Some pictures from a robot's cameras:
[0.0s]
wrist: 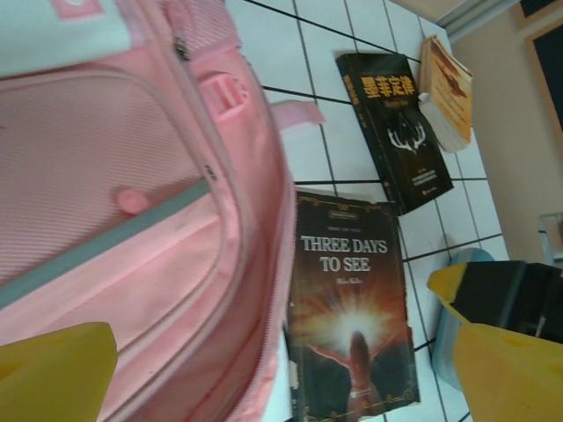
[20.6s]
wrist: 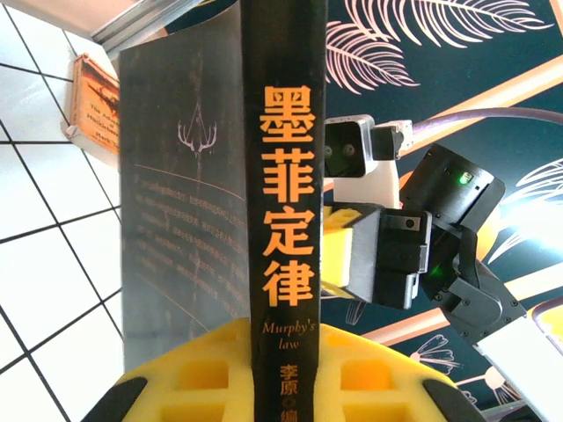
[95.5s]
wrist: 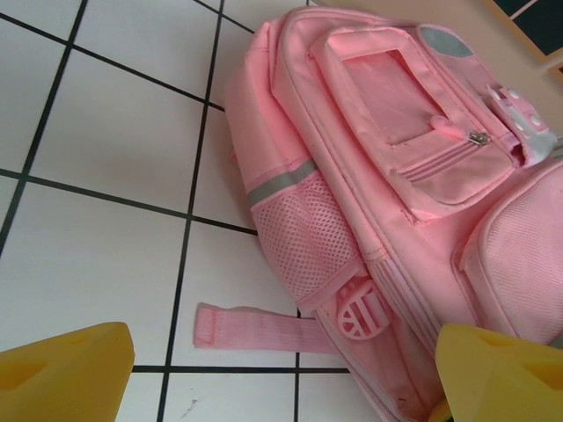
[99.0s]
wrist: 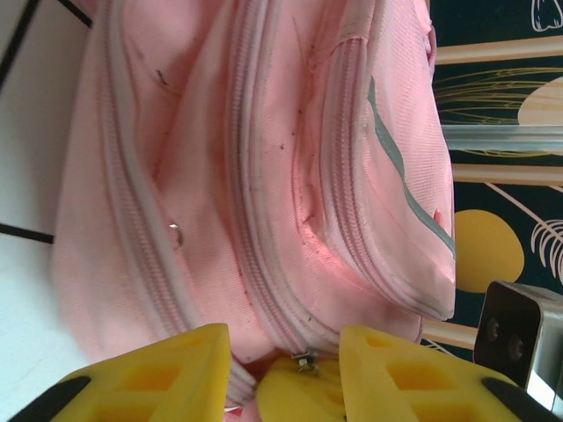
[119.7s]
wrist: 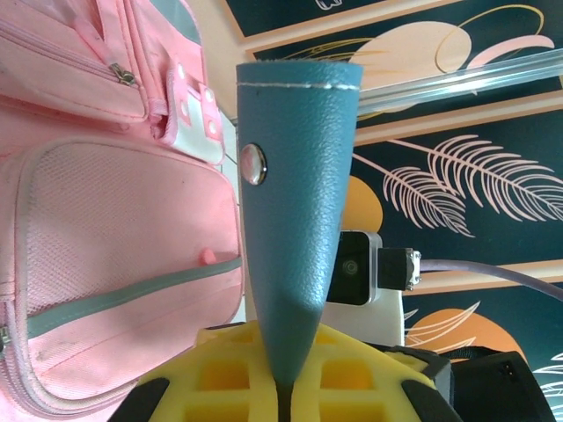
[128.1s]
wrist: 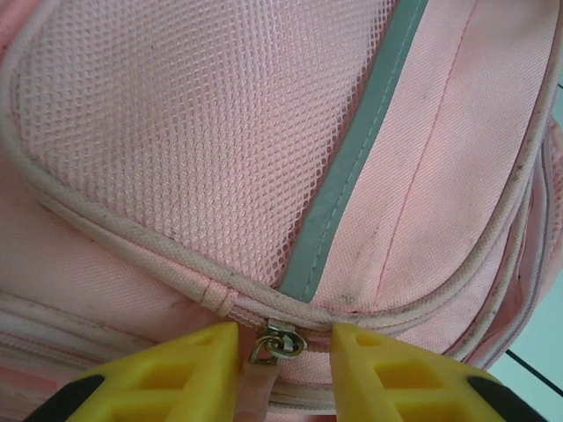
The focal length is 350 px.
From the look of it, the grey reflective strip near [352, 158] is 3.7 in from the camera.
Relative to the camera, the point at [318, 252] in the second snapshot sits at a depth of 2.6 in.
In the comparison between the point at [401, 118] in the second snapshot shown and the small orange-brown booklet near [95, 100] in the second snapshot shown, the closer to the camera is the small orange-brown booklet near [95, 100] in the second snapshot shown.
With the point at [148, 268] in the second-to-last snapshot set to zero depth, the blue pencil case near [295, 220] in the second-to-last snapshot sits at -6.7 in.
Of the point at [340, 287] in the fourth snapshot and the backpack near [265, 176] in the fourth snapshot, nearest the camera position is the backpack near [265, 176] in the fourth snapshot.
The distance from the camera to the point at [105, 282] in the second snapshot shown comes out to 16.3 in.
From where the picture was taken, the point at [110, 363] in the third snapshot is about 3.3 in away.
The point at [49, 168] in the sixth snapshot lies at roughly 3.0 in from the camera.
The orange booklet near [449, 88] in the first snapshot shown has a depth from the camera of 21.4 in.
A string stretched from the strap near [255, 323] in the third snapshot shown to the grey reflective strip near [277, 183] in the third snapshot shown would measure 4.2 in.
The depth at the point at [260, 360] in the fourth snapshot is 5.6 in.
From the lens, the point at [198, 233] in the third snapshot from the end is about 4.8 in away.
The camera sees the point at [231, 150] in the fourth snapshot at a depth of 4.7 in.
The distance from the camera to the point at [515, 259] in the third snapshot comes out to 8.7 in.
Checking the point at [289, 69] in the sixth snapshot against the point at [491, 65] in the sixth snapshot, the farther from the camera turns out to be the point at [491, 65] in the sixth snapshot.
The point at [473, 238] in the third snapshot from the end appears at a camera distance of 28.9 in.
